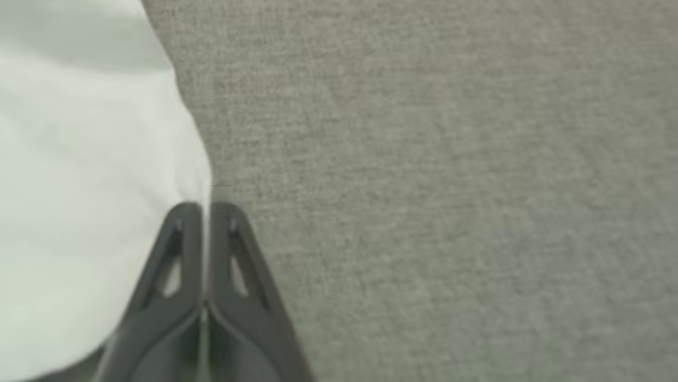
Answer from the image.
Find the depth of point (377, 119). ~13.6 cm.
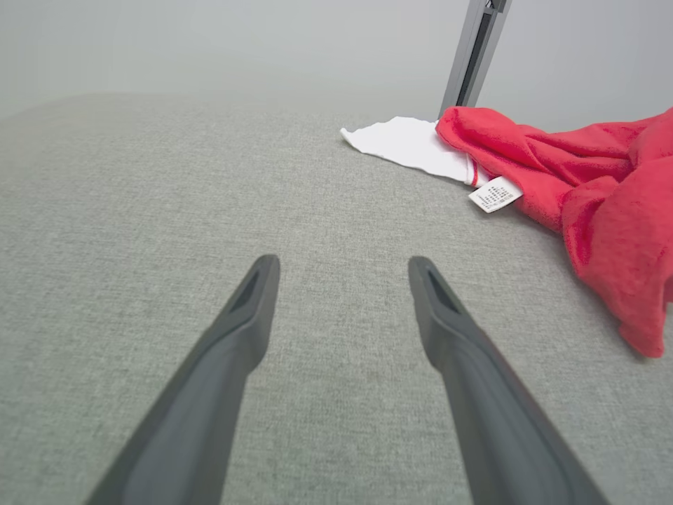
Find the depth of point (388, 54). ~63.2 cm.
